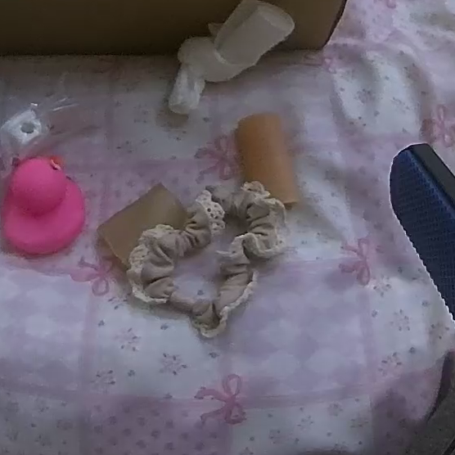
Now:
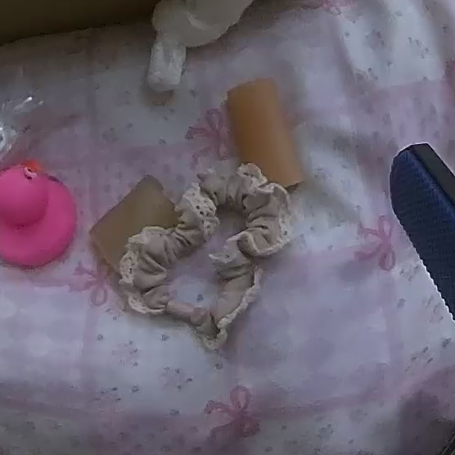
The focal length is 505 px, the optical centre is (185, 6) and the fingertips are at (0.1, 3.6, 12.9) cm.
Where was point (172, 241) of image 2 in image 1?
[182, 238]
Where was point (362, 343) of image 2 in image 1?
[342, 344]
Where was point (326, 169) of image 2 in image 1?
[318, 194]
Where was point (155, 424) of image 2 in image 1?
[146, 408]
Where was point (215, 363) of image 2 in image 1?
[210, 352]
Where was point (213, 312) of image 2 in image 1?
[215, 302]
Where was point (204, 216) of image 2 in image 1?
[213, 218]
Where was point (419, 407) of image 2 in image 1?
[390, 406]
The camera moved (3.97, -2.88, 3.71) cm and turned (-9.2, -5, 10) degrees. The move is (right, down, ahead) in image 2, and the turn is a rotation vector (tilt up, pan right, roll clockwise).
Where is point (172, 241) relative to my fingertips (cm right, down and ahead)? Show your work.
Match in image 1: (182, 238)
Lens distortion: noticeable, but triangulation still works here
Without the rotation = (182, 238) rotated by (9.2, 5, -10) degrees = (256, 141)
Parallax in y = 141 - 241 = -100 px
Pixels from centre = 141 - 6 = 135 px
Depth = (focal length * move down - pixels from centre * move ahead) / parallax = (505 * (-2.88) - 135 * 3.71) / (-100) = (-1454.4 - 500.85) / (-100) = -1955.25 / (-100) = 19.6 cm
Right of the camera ≈ -0.5 cm
Down from the camera ≈ 9.9 cm
Offset = (right, down, depth) - fingertips = (-0.5, 9.9, 19.6) - (0.1, 3.6, 12.9) = (-0.6, 6.3, 6.7) cm
Between the fingers? no
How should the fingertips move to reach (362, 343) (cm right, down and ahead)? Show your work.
Match in image 1: (342, 344)
Lens distortion: noticeable, but triangulation still works here
Without the rotation = (342, 344) rotated by (9.2, 5, -10) degrees = (424, 213)
Parallax in y = 213 - 343 = -130 px
Pixels from centre = 213 - 6 = 207 px
Depth = (focal length * move down - pixels from centre * move ahead) / parallax = (505 * (-2.88) - 207 * 3.71) / (-130) = (-1454.4 - 767.97) / (-130) = -2222.37 / (-130) = 17.1 cm
Right of the camera ≈ 7.6 cm
Down from the camera ≈ 14.5 cm
Offset = (right, down, depth) - fingertips = (7.6, 14.5, 17.1) - (0.1, 3.6, 12.9) = (7.5, 10.9, 4.2) cm
Between the fingers? no
